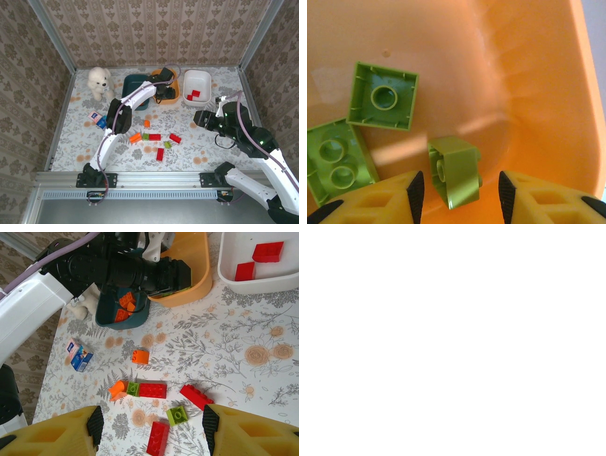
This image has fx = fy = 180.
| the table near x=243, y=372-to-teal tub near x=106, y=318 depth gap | 23.0 cm. |
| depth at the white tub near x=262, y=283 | 31.5 cm. |
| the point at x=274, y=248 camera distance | 35.1 cm. |
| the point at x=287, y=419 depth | 28.6 cm. |
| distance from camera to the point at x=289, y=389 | 29.6 cm. |
